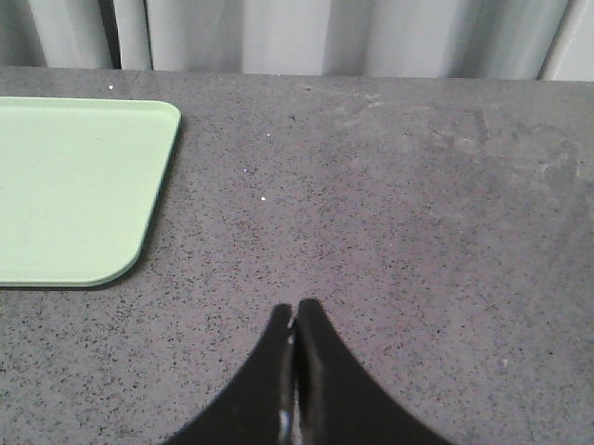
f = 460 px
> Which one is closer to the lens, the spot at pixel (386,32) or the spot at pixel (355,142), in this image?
spot at pixel (355,142)
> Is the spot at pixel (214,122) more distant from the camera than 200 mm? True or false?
true
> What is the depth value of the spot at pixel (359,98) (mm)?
583
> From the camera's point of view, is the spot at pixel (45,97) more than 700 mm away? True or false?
false
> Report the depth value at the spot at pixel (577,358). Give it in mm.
319
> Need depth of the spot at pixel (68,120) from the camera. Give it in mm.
516
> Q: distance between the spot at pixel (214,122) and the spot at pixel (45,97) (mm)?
196
